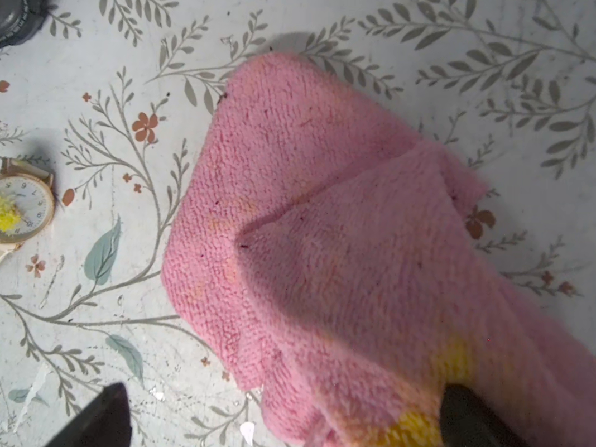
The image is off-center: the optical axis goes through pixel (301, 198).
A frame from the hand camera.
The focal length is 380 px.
hey, could you tell me where the cream-strapped watch is compared to the gripper's fingertips? i'd like x, y, z in inches, with the camera's axes being x right, y down, z forward.
(-4.9, -1.8, 2.8)
